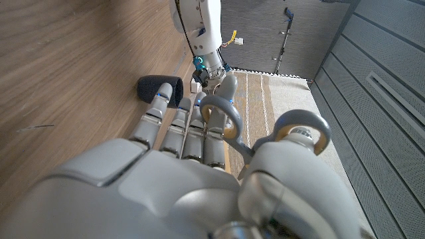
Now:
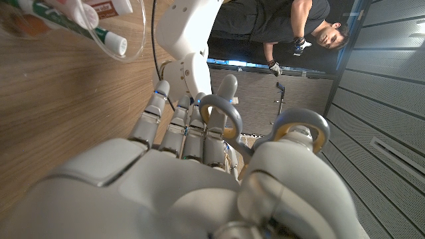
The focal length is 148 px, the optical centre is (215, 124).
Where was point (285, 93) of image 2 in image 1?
[293, 23]
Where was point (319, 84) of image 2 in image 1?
[332, 10]
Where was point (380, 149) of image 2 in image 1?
[374, 84]
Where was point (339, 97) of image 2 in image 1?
[350, 26]
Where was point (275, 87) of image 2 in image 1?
[282, 14]
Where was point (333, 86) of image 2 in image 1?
[347, 12]
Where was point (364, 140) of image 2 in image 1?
[361, 75]
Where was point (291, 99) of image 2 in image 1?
[298, 29]
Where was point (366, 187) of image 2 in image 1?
[349, 118]
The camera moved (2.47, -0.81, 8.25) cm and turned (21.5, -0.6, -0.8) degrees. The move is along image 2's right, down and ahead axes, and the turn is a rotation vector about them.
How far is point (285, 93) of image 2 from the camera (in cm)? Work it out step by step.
In image 1: (293, 23)
Lens distortion: small, but non-square pixels can throw off triangulation
Depth by eye ≈ 201.7 cm
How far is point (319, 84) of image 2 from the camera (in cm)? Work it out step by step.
In image 1: (332, 10)
Lens distortion: small, but non-square pixels can throw off triangulation
Depth by eye ≈ 194.8 cm
